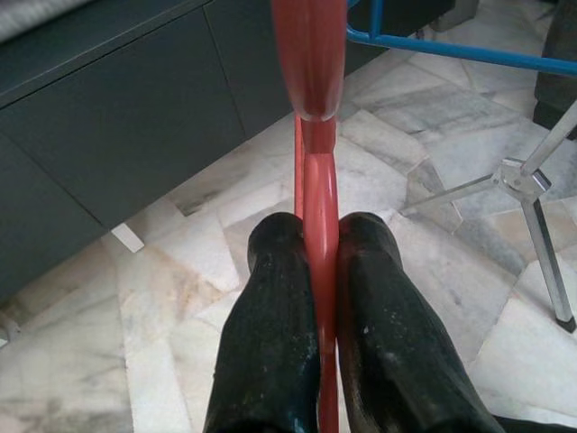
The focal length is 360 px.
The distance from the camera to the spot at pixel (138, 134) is 26.3 inches.
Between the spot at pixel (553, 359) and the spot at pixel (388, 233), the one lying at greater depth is the spot at pixel (553, 359).
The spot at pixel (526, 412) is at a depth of 25.8 inches.
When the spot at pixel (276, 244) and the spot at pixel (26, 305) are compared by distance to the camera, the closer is the spot at pixel (276, 244).
